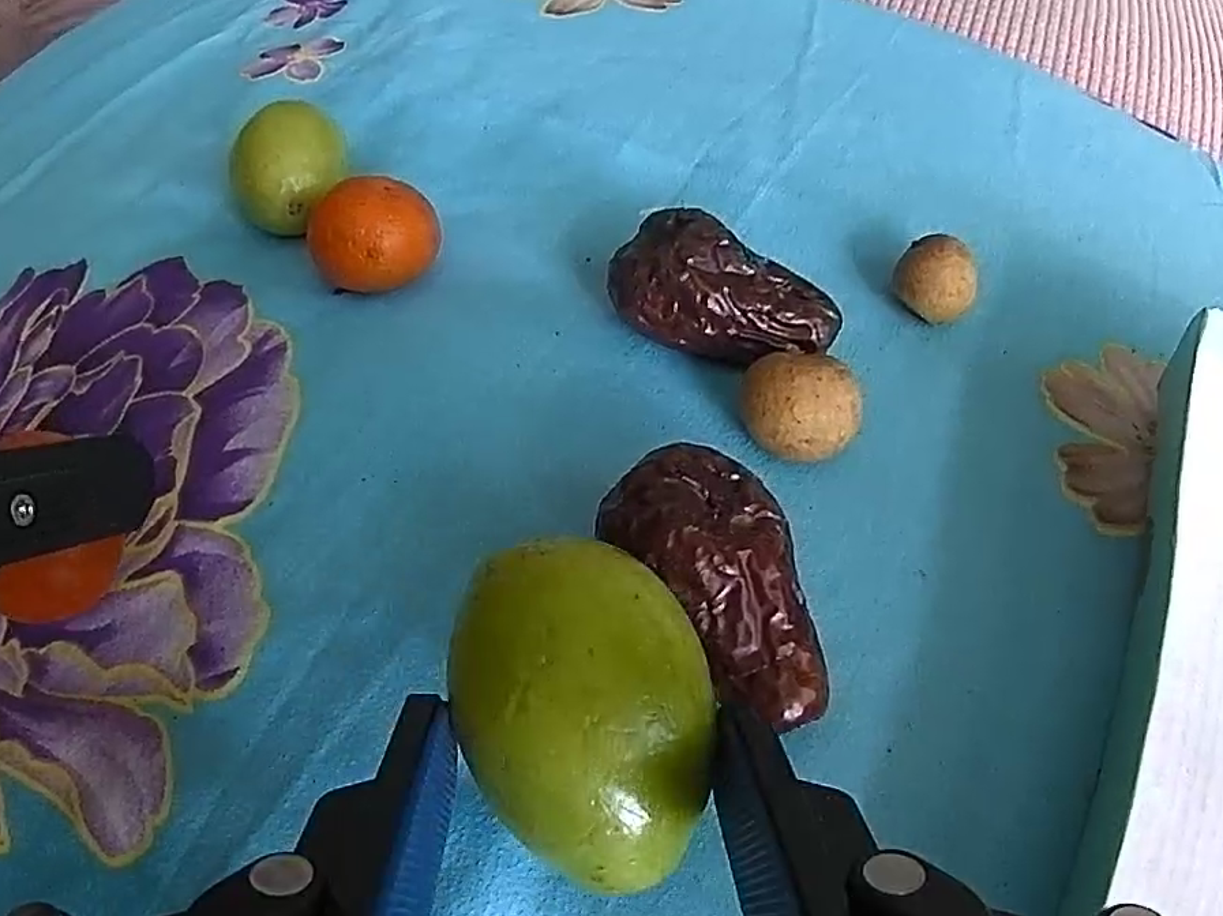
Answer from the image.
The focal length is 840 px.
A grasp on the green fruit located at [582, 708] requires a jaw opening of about 4 cm.
